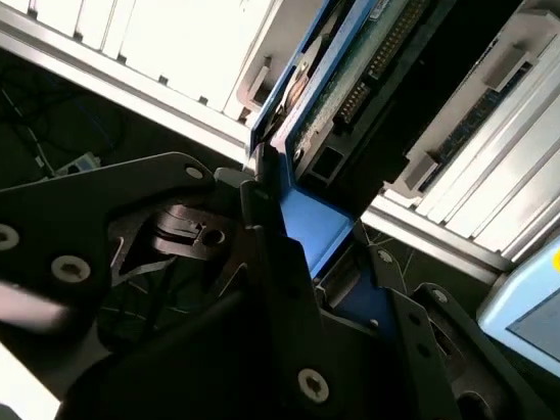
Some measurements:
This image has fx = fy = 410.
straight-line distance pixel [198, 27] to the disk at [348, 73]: 26.1 cm.
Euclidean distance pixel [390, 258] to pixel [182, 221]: 6.5 cm.
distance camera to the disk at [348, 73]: 13.1 cm.
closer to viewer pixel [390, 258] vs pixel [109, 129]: Pixel [390, 258].
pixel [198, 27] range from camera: 34.7 cm.
